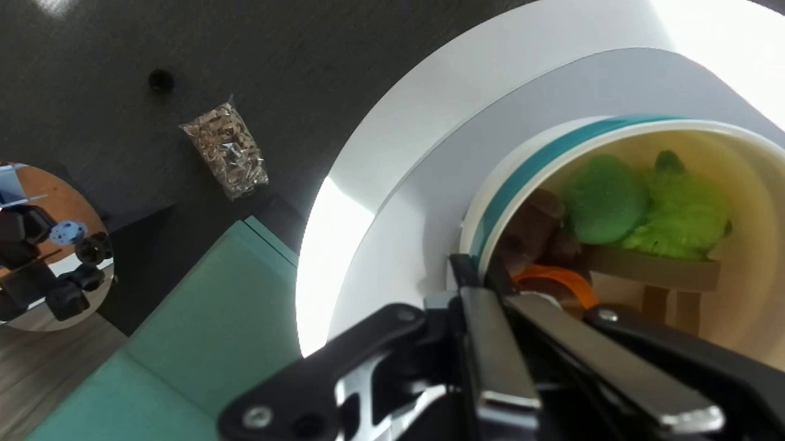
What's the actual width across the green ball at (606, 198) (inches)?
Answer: About 1.2 inches across.
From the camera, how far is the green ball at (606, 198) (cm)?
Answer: I'd estimate 17.5 centimeters.
